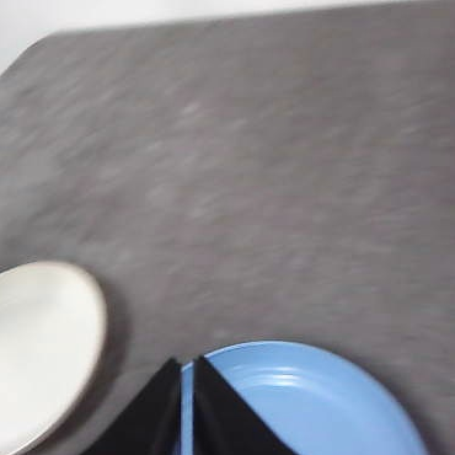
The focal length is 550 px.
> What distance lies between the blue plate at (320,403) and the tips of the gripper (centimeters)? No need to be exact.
That's about 27 centimeters.
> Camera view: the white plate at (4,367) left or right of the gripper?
Left.
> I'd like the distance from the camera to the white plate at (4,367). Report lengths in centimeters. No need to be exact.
About 49 centimeters.
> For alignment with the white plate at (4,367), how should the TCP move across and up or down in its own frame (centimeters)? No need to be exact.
You'd move 16 centimeters to the left and 21 centimeters down.
